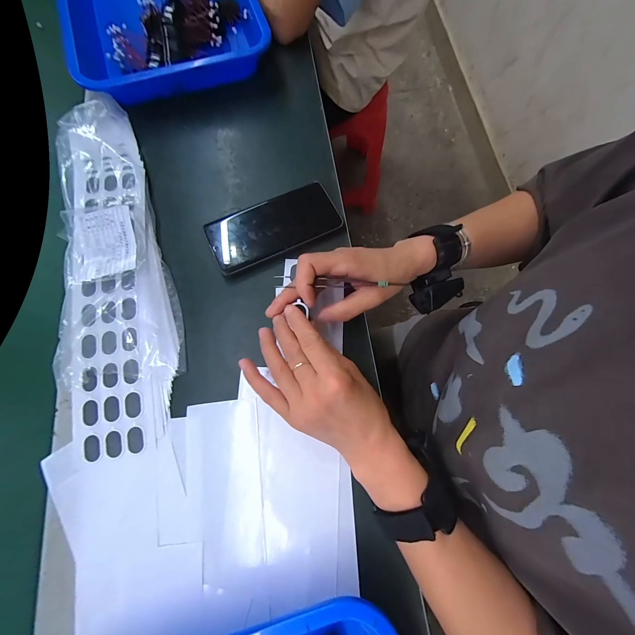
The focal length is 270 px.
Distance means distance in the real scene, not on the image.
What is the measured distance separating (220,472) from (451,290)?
0.321 metres

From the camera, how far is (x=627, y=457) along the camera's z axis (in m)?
0.148

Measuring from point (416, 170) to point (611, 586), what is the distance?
1.374 m

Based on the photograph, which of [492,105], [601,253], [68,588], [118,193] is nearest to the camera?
[601,253]

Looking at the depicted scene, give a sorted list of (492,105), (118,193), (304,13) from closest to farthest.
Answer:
(118,193) < (304,13) < (492,105)

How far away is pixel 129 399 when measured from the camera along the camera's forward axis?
282mm

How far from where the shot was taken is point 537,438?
0.630ft

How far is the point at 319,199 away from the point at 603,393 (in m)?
0.319

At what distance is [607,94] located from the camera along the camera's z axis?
77.2 cm

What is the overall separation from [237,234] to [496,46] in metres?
1.363

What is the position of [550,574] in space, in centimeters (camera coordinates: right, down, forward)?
(16.0, 17.6, 18.6)

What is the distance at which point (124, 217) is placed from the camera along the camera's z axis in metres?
0.308

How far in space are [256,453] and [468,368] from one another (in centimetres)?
22.9

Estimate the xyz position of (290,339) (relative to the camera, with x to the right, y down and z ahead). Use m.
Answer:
(-0.024, 0.020, 0.247)

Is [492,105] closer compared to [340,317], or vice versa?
[340,317]

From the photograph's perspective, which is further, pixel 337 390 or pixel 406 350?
pixel 406 350

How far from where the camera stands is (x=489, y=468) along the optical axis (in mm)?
218

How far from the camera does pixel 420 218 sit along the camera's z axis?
1176 mm

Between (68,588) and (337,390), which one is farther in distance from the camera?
(68,588)

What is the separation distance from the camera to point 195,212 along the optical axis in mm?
353

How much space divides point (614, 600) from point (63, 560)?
42.3cm

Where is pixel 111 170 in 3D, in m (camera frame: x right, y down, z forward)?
(-0.262, -0.186, 0.345)

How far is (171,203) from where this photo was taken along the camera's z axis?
35.2 cm
